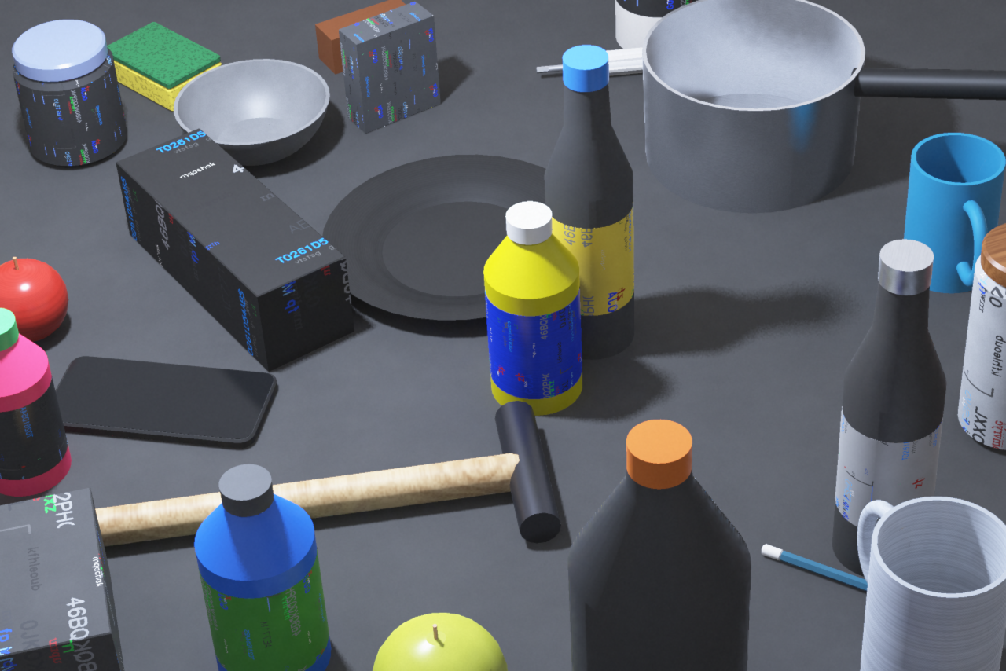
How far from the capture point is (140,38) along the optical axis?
181.5 centimetres

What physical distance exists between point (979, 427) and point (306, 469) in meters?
0.45

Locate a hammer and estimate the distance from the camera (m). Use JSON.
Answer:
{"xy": [380, 489], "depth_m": 1.379}

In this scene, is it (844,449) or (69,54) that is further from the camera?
(69,54)

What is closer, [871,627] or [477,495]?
[871,627]

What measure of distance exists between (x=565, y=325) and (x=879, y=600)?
31.9 centimetres

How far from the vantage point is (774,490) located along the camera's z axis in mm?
1392

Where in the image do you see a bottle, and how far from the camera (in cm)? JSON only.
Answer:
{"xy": [890, 401], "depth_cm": 123.7}

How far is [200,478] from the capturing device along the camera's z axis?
56.17 inches

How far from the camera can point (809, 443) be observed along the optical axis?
4.678 ft

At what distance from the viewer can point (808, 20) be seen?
5.545 feet

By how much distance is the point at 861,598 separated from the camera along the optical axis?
4.313 ft

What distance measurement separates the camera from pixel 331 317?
4.981ft

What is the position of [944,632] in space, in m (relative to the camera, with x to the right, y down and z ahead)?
(0.245, 0.165, 1.182)

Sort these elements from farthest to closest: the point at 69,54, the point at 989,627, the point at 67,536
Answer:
the point at 69,54 → the point at 67,536 → the point at 989,627

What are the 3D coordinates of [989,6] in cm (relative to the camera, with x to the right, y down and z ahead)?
(42.2, -28.5, 184.7)

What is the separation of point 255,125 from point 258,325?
1.024 ft

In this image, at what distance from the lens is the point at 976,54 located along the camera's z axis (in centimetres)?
178.9

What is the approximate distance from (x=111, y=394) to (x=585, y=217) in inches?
13.98
